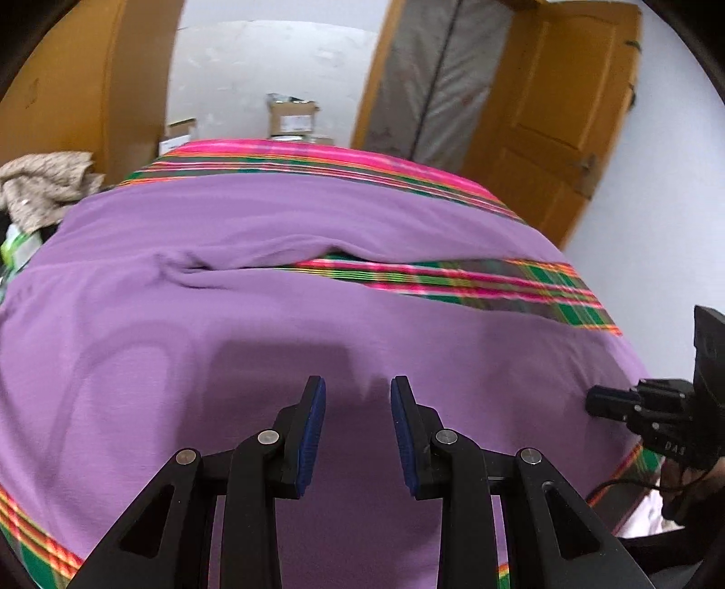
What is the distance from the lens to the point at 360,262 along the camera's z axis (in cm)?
24.0

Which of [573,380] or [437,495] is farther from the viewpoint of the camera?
[573,380]

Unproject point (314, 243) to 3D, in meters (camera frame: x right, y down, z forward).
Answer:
(-0.037, -0.055, 0.220)

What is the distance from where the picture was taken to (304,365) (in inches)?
5.86

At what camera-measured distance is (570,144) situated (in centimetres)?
77.8

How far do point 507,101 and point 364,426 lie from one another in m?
1.85

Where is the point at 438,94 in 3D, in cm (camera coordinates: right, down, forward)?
(47.7, -133.8, 129.3)

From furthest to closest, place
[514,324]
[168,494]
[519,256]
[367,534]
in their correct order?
1. [519,256]
2. [514,324]
3. [367,534]
4. [168,494]

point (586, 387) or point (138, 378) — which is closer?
point (138, 378)

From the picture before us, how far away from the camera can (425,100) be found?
131.7 centimetres

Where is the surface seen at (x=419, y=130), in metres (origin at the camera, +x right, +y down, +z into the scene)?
(0.366, -1.140, 1.462)

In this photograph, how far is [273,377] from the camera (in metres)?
0.14

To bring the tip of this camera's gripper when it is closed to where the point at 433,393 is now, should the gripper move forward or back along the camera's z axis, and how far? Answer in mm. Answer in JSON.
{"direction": "forward", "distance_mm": 25}

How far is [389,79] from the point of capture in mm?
1191

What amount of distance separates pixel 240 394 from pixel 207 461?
6.1 centimetres

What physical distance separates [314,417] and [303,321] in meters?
0.09

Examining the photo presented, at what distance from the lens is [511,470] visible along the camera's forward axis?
6.4cm

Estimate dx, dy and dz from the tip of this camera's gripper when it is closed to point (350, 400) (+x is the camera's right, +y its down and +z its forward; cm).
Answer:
(-0.5, 1.1, 1.1)

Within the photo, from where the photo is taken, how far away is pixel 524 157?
42.76 inches

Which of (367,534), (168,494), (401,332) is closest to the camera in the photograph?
(168,494)

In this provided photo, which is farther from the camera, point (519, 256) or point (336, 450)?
point (519, 256)

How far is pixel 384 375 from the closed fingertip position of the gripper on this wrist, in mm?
30

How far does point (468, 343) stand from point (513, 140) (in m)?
1.54

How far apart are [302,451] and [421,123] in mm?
1866

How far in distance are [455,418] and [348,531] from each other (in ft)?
0.28

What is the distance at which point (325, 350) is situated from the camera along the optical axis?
15.9 centimetres

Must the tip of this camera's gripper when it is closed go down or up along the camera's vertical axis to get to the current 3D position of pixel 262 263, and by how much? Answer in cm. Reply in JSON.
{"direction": "up", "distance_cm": 7.0}
